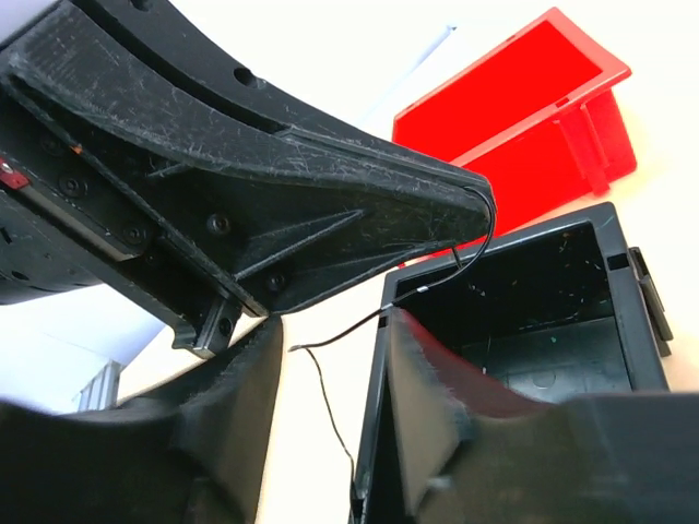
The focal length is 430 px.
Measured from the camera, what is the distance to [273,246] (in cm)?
13.4

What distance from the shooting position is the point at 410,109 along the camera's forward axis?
1.163ft

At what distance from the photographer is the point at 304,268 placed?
14.9 cm

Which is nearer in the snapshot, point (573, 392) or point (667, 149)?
point (573, 392)

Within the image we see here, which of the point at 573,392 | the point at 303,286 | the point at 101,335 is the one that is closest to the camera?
the point at 303,286

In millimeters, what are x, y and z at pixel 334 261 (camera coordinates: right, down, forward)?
(-6, -1, 145)

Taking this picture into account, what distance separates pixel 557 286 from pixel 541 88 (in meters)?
0.191

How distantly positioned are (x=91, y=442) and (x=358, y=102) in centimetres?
65.1

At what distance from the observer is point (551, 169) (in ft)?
0.889

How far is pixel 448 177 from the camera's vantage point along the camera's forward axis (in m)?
0.123

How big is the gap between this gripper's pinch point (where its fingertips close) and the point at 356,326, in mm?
203

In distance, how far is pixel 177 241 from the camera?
0.123m

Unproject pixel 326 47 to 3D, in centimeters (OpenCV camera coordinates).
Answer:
(-3.5, -30.1, 59.3)

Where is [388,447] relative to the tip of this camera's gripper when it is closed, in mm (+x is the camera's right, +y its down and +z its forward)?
(22, 63, 46)

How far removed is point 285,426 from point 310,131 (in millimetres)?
284

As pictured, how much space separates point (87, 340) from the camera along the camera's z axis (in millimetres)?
660

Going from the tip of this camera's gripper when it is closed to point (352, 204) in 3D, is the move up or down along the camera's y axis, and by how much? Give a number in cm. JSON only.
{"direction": "up", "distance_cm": 3.6}

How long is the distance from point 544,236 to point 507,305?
2.18 inches

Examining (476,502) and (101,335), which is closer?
(476,502)

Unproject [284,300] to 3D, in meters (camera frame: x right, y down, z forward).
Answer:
(-0.023, 0.012, 0.148)

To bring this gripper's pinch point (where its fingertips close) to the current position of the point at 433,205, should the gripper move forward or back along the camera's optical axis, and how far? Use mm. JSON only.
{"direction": "back", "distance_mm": 28}

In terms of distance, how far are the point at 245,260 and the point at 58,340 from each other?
663 mm

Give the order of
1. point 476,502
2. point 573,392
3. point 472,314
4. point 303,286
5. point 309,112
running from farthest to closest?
1. point 472,314
2. point 573,392
3. point 303,286
4. point 309,112
5. point 476,502

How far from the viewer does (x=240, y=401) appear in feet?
0.306

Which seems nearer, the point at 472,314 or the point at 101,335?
the point at 472,314

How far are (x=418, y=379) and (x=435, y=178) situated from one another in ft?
0.190

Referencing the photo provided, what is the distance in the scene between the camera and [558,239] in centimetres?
19.5
